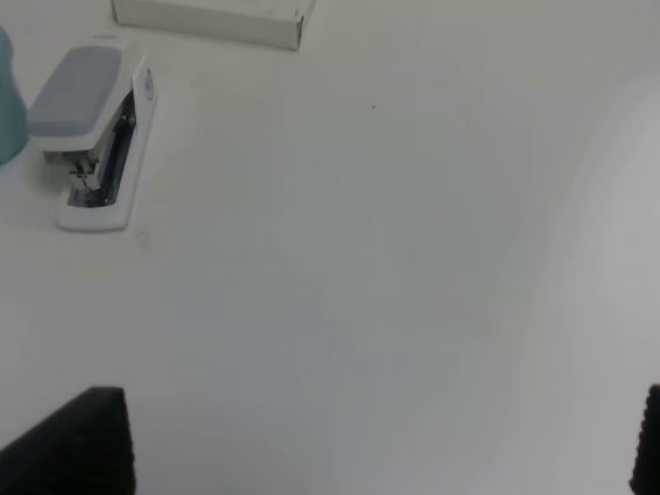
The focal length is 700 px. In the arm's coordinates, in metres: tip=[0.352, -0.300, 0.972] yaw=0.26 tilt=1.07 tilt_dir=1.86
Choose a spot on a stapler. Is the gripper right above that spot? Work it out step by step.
Stapler: at (92, 135)
Where the gripper would land: below the image
Offset right in the image ~ -0.173 m
Offset up in the image ~ 0.261 m
Image right, in the arm's axes = (cos(yaw), sin(yaw)) = (cos(0.26), sin(0.26)) = (0.966, 0.257)
Image up, in the arm's axes = (-sin(yaw), cos(yaw)) = (-0.257, 0.966)
Move = offset right * image right + offset up * image up = -0.173 * (0.966, 0.257) + 0.261 * (-0.257, 0.966) = (-0.234, 0.208) m
Goal = tip + move = (0.352, -0.300) + (-0.234, 0.208) = (0.118, -0.092) m
Length of the move = sqrt((-0.234)**2 + 0.208**2) = 0.313 m
Lined up (within 0.02 m)? 0.313 >= 0.02, so no
